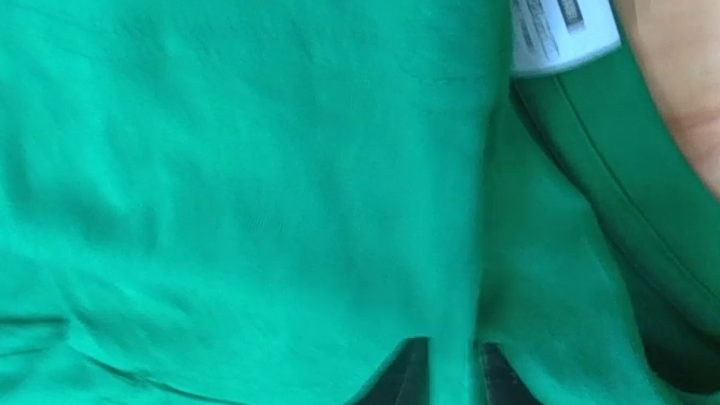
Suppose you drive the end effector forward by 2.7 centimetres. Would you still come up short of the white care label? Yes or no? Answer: yes
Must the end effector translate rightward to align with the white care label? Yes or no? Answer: yes
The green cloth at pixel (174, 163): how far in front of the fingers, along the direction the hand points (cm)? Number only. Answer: 4.6
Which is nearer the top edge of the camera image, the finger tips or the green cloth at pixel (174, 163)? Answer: the green cloth at pixel (174, 163)
